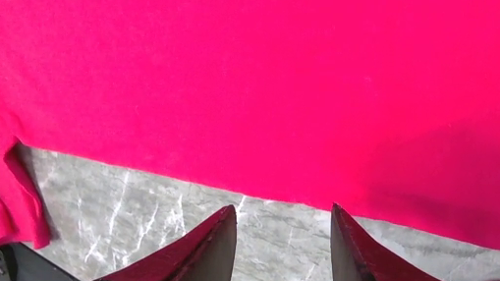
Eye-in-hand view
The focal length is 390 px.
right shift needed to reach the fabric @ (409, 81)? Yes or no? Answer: yes
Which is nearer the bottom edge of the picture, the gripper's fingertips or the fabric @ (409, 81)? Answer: the gripper's fingertips
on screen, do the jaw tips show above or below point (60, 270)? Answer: above
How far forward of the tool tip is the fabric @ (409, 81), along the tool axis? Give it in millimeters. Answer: 40 mm
